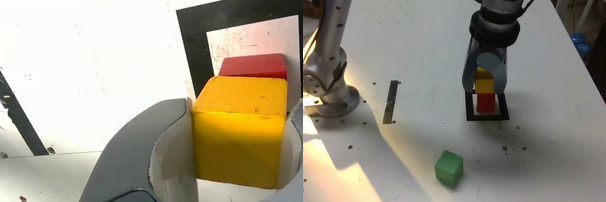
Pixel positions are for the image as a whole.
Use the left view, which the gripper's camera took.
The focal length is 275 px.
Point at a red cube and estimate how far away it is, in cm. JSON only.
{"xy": [254, 66], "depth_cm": 17.1}
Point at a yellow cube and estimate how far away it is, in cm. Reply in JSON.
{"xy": [239, 130], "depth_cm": 11.1}
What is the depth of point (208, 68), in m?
0.206
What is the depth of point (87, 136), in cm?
26.2
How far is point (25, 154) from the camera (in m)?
0.292
